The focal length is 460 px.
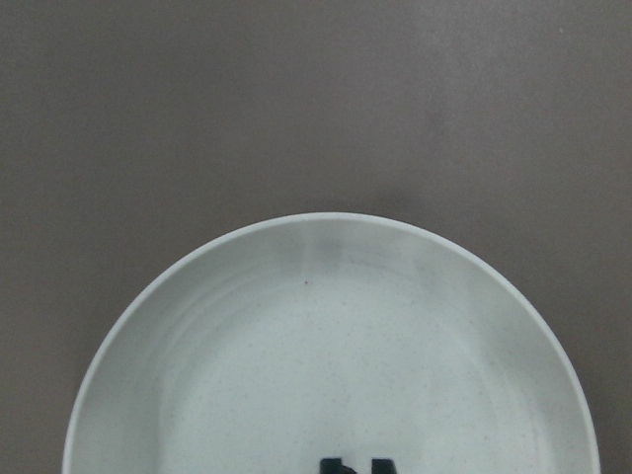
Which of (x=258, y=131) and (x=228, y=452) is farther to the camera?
(x=258, y=131)

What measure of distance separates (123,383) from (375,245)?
116 mm

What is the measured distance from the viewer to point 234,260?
189 mm

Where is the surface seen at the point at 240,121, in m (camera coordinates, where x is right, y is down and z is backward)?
(-0.036, -0.054, -0.217)

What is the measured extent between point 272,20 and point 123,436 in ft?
0.654

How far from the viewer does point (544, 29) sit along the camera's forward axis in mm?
220

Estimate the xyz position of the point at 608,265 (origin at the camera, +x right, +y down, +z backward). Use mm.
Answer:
(131, 13, -205)

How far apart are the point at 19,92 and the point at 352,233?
0.177 m

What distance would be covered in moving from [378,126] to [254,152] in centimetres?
6.0

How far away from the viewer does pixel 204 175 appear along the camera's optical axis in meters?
0.214

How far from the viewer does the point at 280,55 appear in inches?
8.68

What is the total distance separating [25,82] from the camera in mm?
222

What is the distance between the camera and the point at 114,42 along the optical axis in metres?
0.223

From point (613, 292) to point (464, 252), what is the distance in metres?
0.082

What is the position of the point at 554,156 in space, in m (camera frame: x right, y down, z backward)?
(0.110, -0.037, -0.212)

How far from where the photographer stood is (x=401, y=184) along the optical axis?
0.695ft

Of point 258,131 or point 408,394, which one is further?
point 258,131

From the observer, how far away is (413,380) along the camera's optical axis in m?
0.197

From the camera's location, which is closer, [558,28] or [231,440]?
[231,440]

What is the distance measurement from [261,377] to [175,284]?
0.182ft

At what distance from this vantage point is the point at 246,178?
21.4cm
